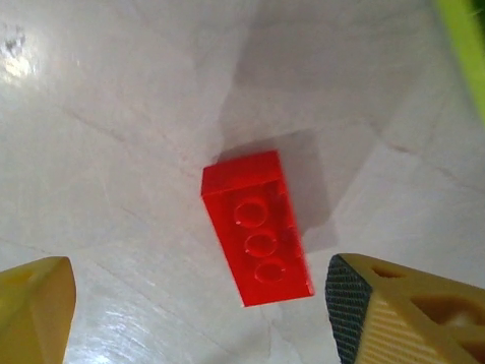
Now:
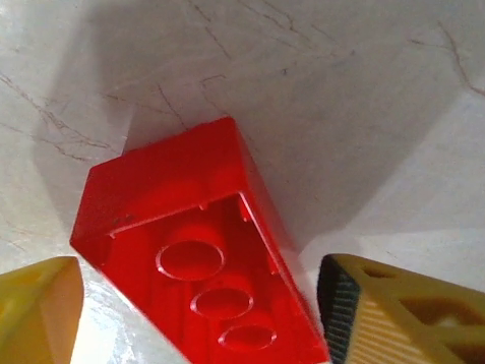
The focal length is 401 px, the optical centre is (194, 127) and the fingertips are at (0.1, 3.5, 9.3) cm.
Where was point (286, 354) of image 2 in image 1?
[288, 288]
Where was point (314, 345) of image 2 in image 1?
[304, 282]
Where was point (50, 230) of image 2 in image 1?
[168, 216]
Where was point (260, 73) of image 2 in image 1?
[282, 135]
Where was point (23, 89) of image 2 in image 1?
[169, 141]
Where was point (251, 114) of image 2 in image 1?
[281, 152]
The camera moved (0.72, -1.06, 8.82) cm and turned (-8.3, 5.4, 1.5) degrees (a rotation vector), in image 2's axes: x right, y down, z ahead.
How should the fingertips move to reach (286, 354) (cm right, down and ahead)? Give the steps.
Same point in image 1: (288, 288)
Lens distortion: small
With the camera's turn undone = (288, 288) rotated by (8.3, -5.4, -1.5) degrees = (249, 220)
Disparity in y = 220 - 354 = -134 px
Pixels from centre = 220 - 127 = 93 px
Depth = (focal length * move down - pixels from centre * move ahead) / disparity = (401 * (-1.06) - 93 * 8.82) / (-134) = (-425.06 - 820.26) / (-134) = -1245.32 / (-134) = 9.3 cm
Right of the camera = (x - centre x) * depth / focal length = (286 - 194) * 9.3 / 401 = 2.1 cm
Down from the camera = (y - centre y) * depth / focal length = (354 - 127) * 9.3 / 401 = 5.3 cm
From the fingertips = (right, down, depth) - fingertips = (2.1, 5.3, 9.3) - (0.1, 3.5, 9.3) = (2.0, 1.8, 0.0) cm
If I closed now, would that point be between the fingertips? maybe
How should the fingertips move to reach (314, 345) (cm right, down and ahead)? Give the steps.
Same point in image 1: (304, 282)
Lens distortion: small
With the camera's turn undone = (304, 282) rotated by (8.3, -5.4, -1.5) degrees = (263, 214)
Disparity in y = 214 - 345 = -131 px
Pixels from centre = 214 - 127 = 87 px
Depth = (focal length * move down - pixels from centre * move ahead) / disparity = (401 * (-1.06) - 87 * 8.82) / (-131) = (-425.06 - 767.34) / (-131) = -1192.4 / (-131) = 9.1 cm
Right of the camera = (x - centre x) * depth / focal length = (314 - 194) * 9.1 / 401 = 2.7 cm
Down from the camera = (y - centre y) * depth / focal length = (345 - 127) * 9.1 / 401 = 4.9 cm
From the fingertips = (right, down, depth) - fingertips = (2.7, 4.9, 9.1) - (0.1, 3.5, 9.3) = (2.6, 1.4, -0.2) cm
If I closed now, would that point be between the fingertips? maybe
